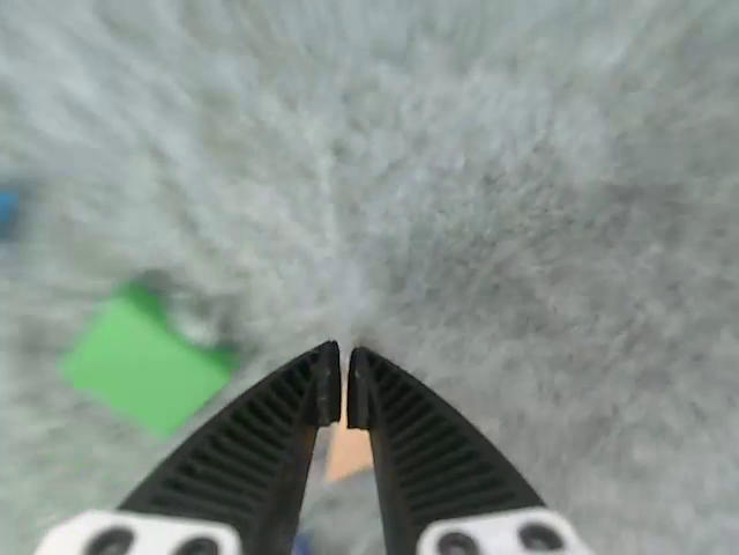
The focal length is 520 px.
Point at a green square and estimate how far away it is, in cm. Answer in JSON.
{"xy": [140, 364], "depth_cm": 13.9}
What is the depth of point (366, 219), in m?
0.130
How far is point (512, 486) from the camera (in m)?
0.078
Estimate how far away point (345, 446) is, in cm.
16.0
